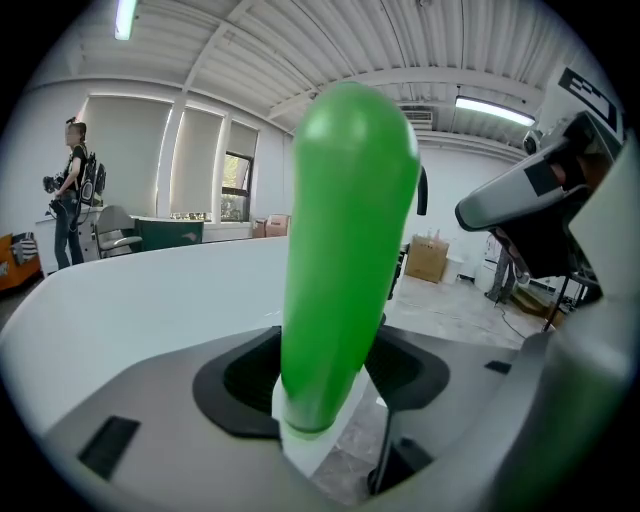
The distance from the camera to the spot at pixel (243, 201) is 3.00 m.
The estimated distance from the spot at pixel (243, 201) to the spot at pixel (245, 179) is 0.48 m.
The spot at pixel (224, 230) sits 2.60 m from the camera.
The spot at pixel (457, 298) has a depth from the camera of 1.51 m.
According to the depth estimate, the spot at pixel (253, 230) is 3.00 m from the camera.
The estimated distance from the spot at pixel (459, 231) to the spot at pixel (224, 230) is 4.42 m.
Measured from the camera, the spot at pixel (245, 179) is 2.88 m away.
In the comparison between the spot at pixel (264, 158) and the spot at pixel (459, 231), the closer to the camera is the spot at pixel (459, 231).
